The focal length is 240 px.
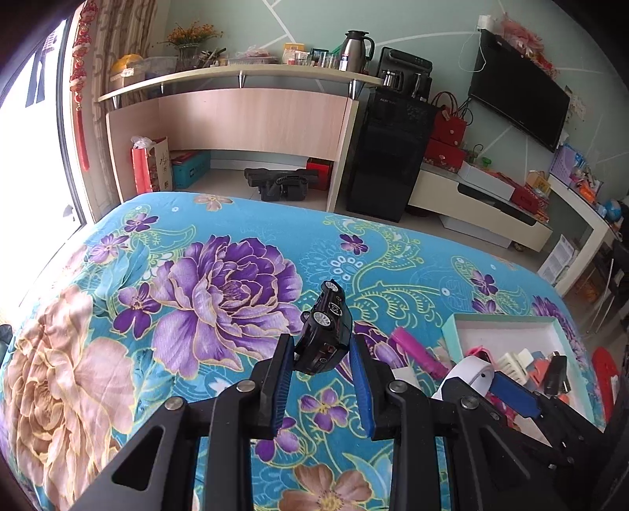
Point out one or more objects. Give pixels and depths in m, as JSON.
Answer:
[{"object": "black toy car", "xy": [326, 334], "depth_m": 0.115}]

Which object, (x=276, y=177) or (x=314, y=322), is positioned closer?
(x=314, y=322)

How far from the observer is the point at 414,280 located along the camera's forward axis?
0.332m

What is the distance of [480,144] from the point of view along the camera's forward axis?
1.223 m

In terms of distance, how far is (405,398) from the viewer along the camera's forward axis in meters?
0.069

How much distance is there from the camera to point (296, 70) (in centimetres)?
62.0

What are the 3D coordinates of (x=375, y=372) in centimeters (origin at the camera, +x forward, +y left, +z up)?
(8.7, -2.2, -3.7)

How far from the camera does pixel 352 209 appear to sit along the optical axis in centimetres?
130.8

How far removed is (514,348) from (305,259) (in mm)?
348

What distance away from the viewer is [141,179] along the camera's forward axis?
98.4cm

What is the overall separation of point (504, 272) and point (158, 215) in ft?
2.216

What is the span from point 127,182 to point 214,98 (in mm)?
700

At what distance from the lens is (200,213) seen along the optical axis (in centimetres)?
37.3

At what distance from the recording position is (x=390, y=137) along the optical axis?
1.008 meters

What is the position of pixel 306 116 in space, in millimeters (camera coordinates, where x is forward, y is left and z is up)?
(1115, 69, 881)

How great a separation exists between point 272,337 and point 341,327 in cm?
13.5

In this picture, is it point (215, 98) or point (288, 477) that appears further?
point (215, 98)
